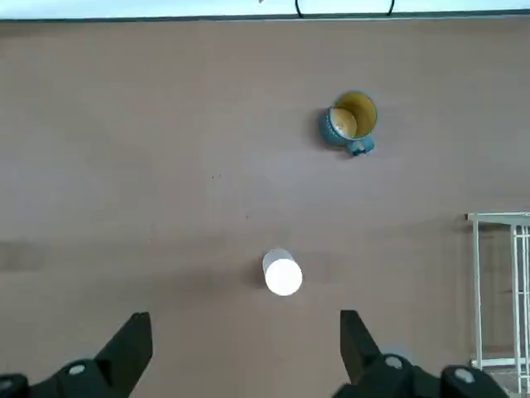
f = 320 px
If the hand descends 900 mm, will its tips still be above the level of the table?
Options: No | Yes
No
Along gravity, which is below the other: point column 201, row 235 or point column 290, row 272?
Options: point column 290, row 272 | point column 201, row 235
point column 201, row 235
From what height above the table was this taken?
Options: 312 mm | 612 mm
612 mm
